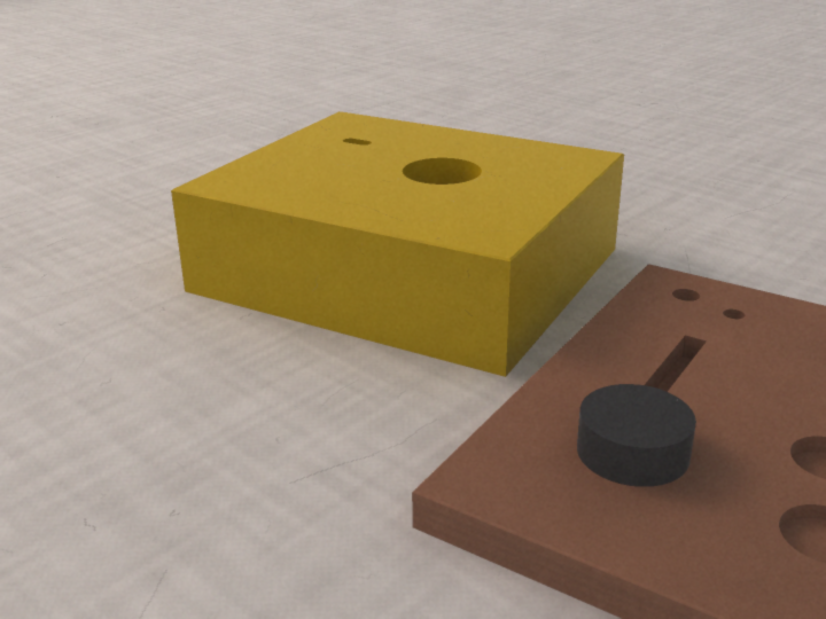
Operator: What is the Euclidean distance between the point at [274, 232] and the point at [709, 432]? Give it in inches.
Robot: 5.1 inches
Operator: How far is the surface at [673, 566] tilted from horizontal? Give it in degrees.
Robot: 0 degrees
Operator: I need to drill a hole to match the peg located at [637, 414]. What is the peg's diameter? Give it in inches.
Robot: 0.9 inches
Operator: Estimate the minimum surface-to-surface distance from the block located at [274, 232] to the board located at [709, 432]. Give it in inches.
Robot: 0.5 inches
